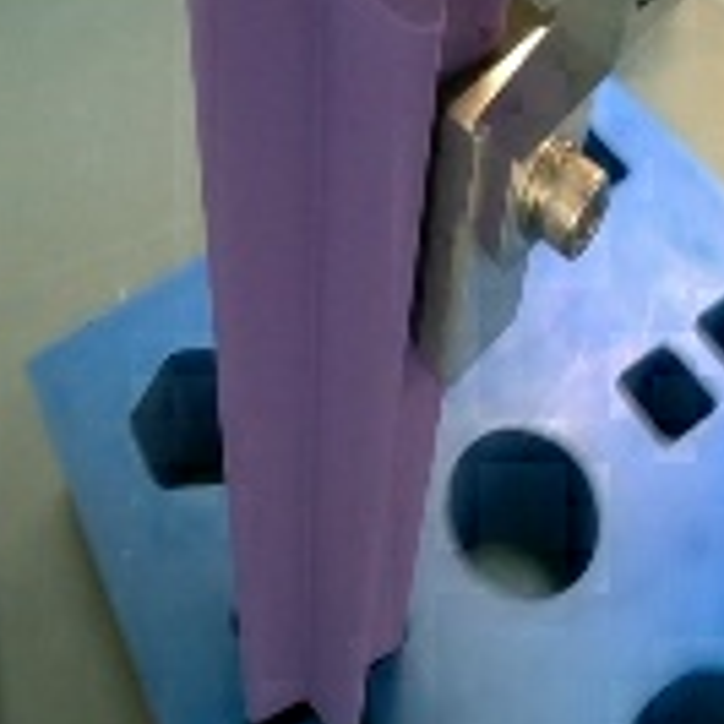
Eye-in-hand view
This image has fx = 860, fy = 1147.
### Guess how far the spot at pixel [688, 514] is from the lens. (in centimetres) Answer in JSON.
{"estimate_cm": 23.9}

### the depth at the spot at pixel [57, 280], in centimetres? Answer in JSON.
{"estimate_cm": 35.6}

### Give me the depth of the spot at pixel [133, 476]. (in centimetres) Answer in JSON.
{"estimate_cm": 24.7}

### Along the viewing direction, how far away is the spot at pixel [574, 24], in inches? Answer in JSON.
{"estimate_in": 4.0}

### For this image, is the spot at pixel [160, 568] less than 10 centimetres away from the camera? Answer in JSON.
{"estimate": false}

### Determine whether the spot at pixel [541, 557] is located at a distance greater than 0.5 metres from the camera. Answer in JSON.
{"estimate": false}

